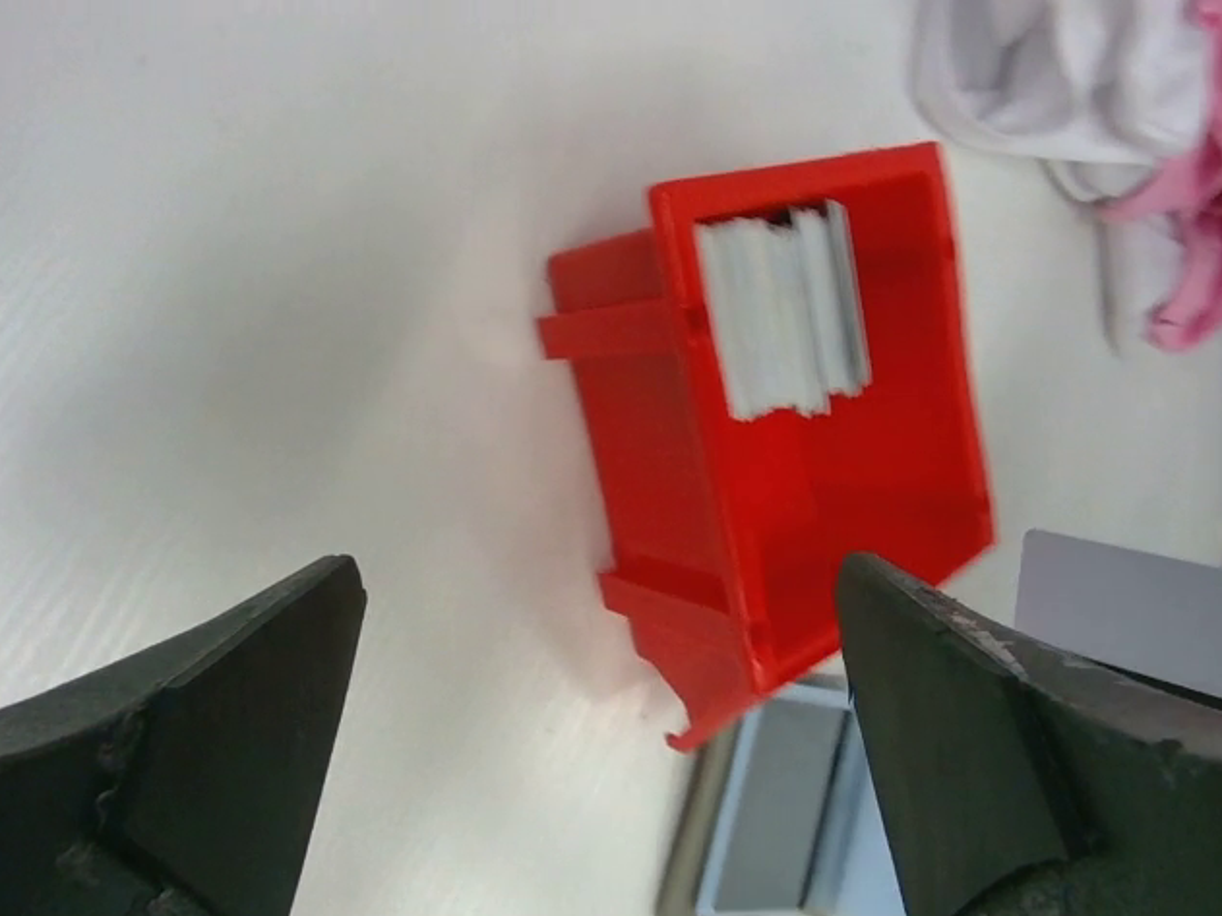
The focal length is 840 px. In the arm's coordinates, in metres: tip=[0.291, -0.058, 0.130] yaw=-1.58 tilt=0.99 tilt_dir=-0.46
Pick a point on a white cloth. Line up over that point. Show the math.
White cloth: pixel (1064, 82)
Where the gripper would land: (376, 520)
Offset right in the image ≈ 0.278 m
Offset up in the image ≈ 0.175 m
Image right, in the arm's axes = (cos(yaw), sin(yaw)) = (cos(-1.58), sin(-1.58)) = (-0.009, -1.000)
Image up, in the arm's axes = (-sin(yaw), cos(yaw)) = (1.000, -0.009)
Move = offset right * image right + offset up * image up = 0.278 * (-0.009, -1.000) + 0.175 * (1.000, -0.009) = (0.172, -0.280) m
Target = tip + move = (0.291, -0.058) + (0.172, -0.280) = (0.463, -0.338) m
Distance to move = sqrt(0.172^2 + (-0.280)^2) = 0.329 m
Lined up before the move (within 0.02 m)? 0.329 >= 0.02, so no
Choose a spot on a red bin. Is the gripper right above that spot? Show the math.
Red bin: pixel (734, 570)
Where the gripper would land: (376, 520)
Offset right in the image ≈ 0.076 m
Offset up in the image ≈ -0.012 m
Image right, in the arm's axes = (cos(yaw), sin(yaw)) = (cos(-1.58), sin(-1.58)) = (-0.009, -1.000)
Image up, in the arm's axes = (-sin(yaw), cos(yaw)) = (1.000, -0.009)
Move = offset right * image right + offset up * image up = 0.076 * (-0.009, -1.000) + (-0.012) * (1.000, -0.009) = (-0.013, -0.076) m
Target = tip + move = (0.291, -0.058) + (-0.013, -0.076) = (0.278, -0.134) m
Distance to move = sqrt((-0.013)^2 + (-0.076)^2) = 0.077 m
Lined up (within 0.02 m)? 0.077 >= 0.02, so no
